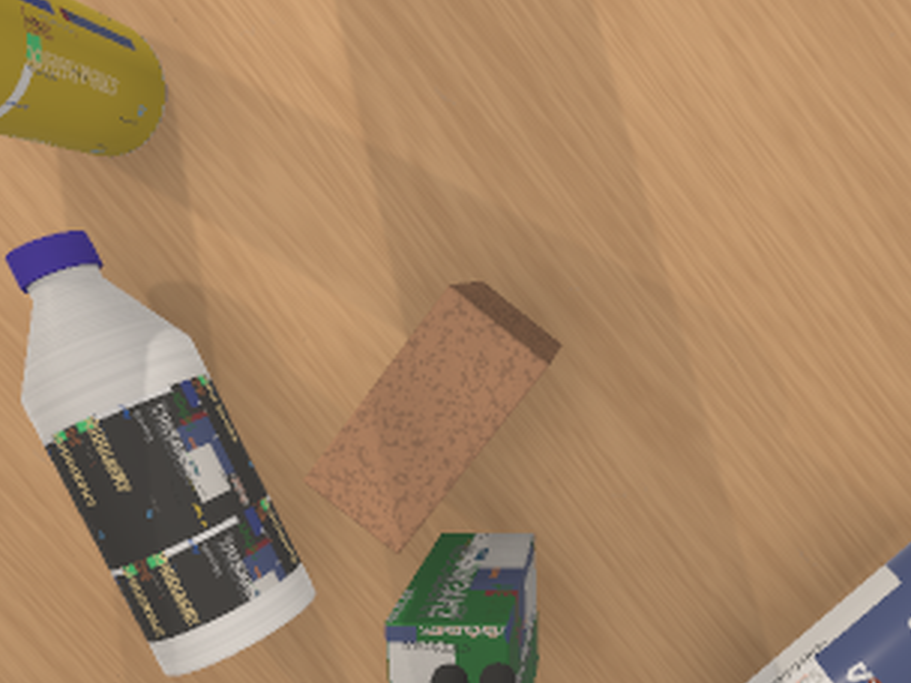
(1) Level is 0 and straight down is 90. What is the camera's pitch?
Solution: approx. 78°
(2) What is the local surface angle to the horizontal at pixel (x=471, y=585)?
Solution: approx. 90°
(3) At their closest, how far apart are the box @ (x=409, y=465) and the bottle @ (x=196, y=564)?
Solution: approx. 4 cm
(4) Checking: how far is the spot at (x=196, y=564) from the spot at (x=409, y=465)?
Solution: approx. 9 cm
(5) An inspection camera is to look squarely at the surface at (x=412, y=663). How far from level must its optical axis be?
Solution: approx. 90°
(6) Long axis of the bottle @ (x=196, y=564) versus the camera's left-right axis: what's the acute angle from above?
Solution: approx. 66°
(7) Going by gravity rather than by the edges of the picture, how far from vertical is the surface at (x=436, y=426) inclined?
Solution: approx. 90°
